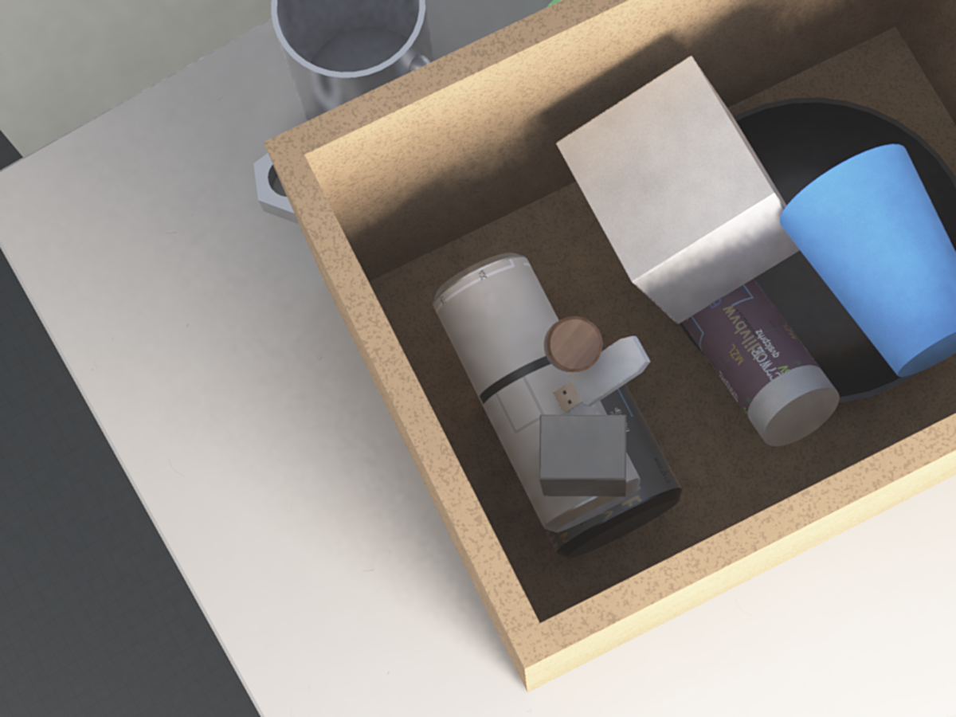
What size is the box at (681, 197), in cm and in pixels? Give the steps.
Actual size ≈ 11.1 cm
Endpoints: (622, 100), (736, 288)
Size in pixels = sqrt((736 - 622)^2 + (288 - 100)^2) = 220 px
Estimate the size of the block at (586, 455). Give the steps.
Actual size ≈ 3.9 cm
Endpoints: (539, 455), (625, 455)
Size in pixels = 625 - 539 = 86 px
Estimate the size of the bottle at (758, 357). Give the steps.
Actual size ≈ 8.1 cm
Endpoints: (718, 299), (811, 432)
Size in pixels = sqrt((811 - 718)^2 + (432 - 299)^2) = 162 px
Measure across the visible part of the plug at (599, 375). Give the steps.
Actual size ≈ 5.1 cm
Endpoints: (558, 404), (642, 347)
Size in pixels = sqrt((642 - 558)^2 + (404 - 347)^2) = 102 px
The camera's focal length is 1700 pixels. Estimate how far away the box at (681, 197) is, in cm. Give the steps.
Depth = focal length * actual size / size in pixels = 1700 * 11.1 / 220 = 85.8 cm
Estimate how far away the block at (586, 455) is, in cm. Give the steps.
Depth = focal length * actual size / size in pixels = 1700 * 3.9 / 86 = 77.1 cm
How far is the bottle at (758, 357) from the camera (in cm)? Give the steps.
Depth = focal length * actual size / size in pixels = 1700 * 8.1 / 162 = 85.0 cm
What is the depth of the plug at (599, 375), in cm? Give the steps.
Depth = focal length * actual size / size in pixels = 1700 * 5.1 / 102 = 85.0 cm
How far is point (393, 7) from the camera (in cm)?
97.2
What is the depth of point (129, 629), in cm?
164.4
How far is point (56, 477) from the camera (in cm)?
168.2
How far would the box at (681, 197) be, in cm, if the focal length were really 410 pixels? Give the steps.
Depth = focal length * actual size / size in pixels = 410 * 11.1 / 220 = 20.7 cm
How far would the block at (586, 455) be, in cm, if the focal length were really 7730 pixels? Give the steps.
Depth = focal length * actual size / size in pixels = 7730 * 3.9 / 86 = 350.5 cm
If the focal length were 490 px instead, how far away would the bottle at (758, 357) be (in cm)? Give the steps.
Depth = focal length * actual size / size in pixels = 490 * 8.1 / 162 = 24.5 cm
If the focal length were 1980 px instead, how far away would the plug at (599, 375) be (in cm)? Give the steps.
Depth = focal length * actual size / size in pixels = 1980 * 5.1 / 102 = 99.0 cm
